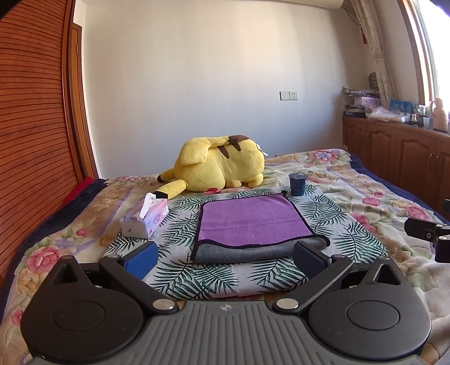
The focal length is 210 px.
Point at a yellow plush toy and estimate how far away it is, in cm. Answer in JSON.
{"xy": [219, 162], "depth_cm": 85.0}
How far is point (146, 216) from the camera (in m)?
0.53
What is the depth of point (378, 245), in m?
0.39
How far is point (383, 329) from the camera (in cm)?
3.9
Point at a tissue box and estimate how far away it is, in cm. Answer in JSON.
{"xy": [135, 228], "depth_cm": 51.7}
